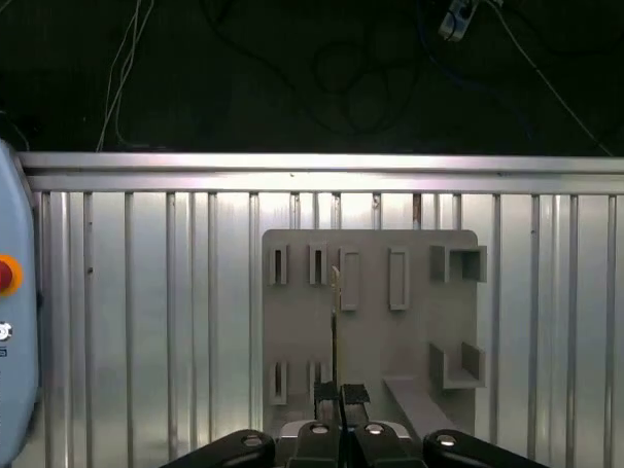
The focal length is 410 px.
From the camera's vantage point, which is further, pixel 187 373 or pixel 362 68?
pixel 362 68

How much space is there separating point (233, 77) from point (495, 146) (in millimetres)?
816

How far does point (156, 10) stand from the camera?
1.204 metres

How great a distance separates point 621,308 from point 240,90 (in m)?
1.077

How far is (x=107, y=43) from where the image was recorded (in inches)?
47.30

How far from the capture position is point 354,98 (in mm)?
1218

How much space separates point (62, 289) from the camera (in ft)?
1.271

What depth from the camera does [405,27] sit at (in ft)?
4.016

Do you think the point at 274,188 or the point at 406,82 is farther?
the point at 406,82

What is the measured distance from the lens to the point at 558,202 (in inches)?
15.95

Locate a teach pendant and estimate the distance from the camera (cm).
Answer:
(5, 352), 35.3 cm

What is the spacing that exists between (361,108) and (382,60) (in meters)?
0.157

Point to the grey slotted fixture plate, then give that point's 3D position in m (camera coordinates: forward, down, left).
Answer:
(376, 347), at (0.389, 0.109, -0.062)

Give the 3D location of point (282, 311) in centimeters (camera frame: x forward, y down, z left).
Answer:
(38.7, 7.4, 2.8)

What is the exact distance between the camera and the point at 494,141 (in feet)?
4.088

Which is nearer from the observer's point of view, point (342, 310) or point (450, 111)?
point (342, 310)

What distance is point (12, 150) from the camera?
0.372 meters

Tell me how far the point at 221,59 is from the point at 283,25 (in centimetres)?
20.7

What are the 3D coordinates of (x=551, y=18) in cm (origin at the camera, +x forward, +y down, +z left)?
(125.6, -66.4, -73.5)
